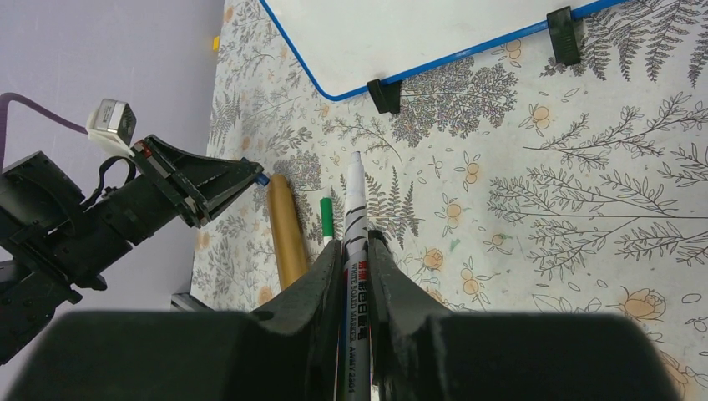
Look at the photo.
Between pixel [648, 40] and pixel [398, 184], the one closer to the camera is pixel [648, 40].
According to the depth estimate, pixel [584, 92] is 232 mm from the camera.
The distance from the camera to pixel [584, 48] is 234 mm.
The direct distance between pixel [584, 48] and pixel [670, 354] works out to 189 mm.
